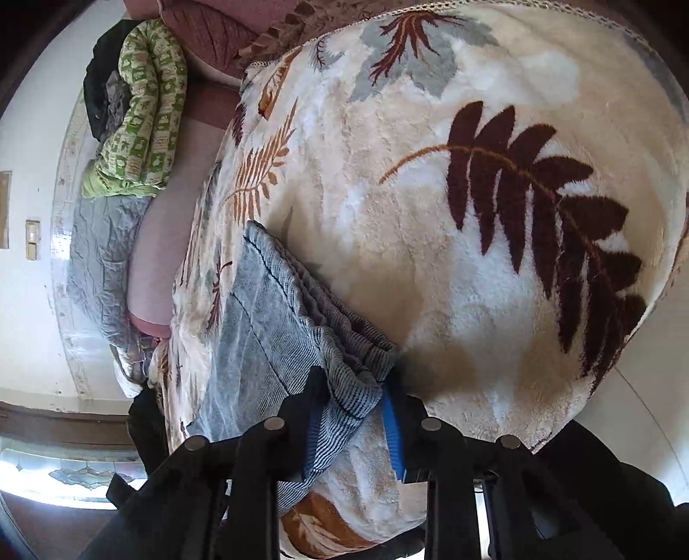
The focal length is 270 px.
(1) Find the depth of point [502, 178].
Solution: Somewhere near 3 inches.
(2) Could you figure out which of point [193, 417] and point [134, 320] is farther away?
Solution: Point [134, 320] is further away.
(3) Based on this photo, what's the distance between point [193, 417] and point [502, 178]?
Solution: Somewhere around 22 inches.
